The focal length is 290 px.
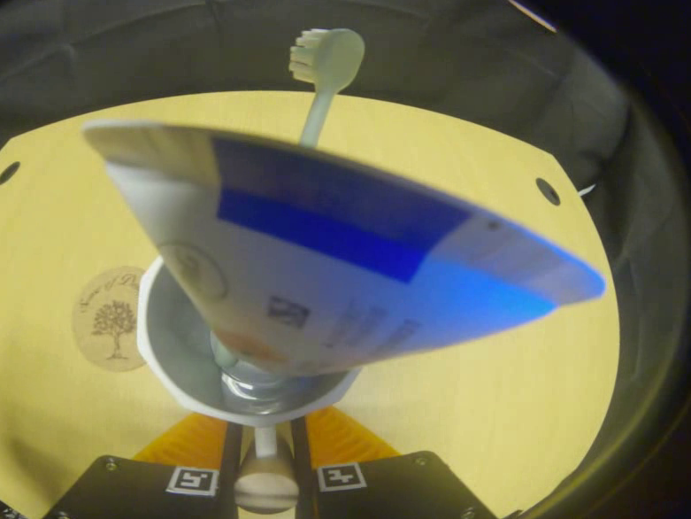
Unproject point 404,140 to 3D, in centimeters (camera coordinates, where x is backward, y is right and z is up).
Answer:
(-31.9, 8.2, 16.3)

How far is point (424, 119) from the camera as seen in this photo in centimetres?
36.1

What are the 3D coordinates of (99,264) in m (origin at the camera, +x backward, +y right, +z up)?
(-0.167, -0.196, -0.001)

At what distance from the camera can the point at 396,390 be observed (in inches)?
7.13

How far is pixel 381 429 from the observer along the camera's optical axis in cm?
16.6

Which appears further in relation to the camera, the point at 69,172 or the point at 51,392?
the point at 69,172

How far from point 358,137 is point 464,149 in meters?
0.155

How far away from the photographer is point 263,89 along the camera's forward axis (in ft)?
1.274

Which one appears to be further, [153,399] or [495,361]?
[495,361]

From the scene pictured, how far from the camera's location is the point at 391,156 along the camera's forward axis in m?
0.296

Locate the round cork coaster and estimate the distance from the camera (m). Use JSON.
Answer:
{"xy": [111, 318], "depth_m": 0.149}

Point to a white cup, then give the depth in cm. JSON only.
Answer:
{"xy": [172, 346], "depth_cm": 8.0}

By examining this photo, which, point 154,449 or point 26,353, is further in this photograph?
point 26,353

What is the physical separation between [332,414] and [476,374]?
14.5cm

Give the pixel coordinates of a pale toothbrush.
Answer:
(326, 59)

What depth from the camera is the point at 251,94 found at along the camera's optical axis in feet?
1.069

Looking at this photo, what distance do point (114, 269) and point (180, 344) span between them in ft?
0.476

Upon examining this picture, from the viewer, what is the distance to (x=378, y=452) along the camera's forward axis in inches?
3.32

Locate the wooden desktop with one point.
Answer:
[492, 391]

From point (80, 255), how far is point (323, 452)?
251mm

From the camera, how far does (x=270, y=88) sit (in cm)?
38.9
